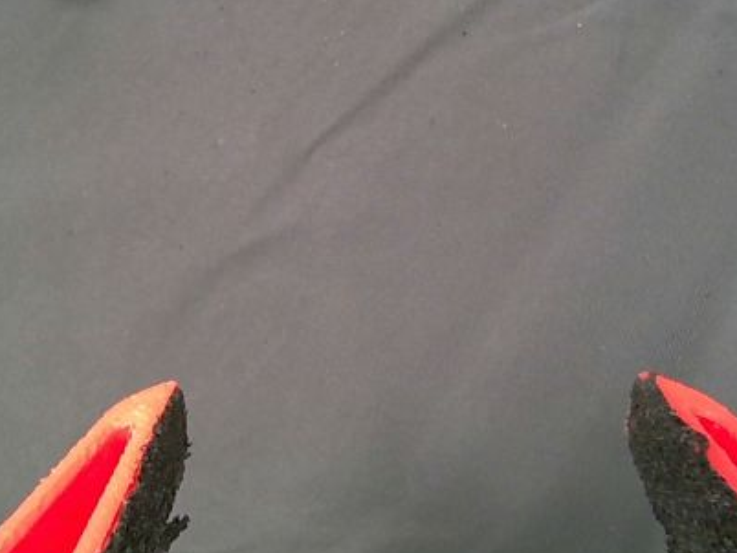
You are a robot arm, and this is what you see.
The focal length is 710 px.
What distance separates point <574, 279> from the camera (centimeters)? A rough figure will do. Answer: 21 cm.
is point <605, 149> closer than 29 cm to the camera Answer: Yep.
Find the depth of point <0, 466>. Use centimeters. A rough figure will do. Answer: 23 cm.
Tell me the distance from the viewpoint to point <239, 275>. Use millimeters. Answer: 223 mm.
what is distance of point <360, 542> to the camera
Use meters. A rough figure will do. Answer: 0.22 m.
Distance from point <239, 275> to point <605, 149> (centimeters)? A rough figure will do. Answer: 12 cm.
